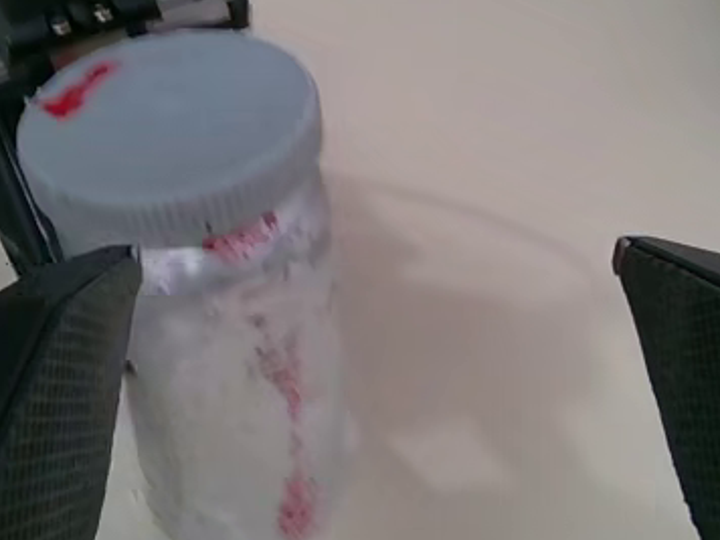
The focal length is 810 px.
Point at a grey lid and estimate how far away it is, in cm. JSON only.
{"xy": [191, 132], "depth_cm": 13.8}
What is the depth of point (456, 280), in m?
0.338
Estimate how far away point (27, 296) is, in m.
0.080
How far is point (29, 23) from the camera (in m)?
0.179
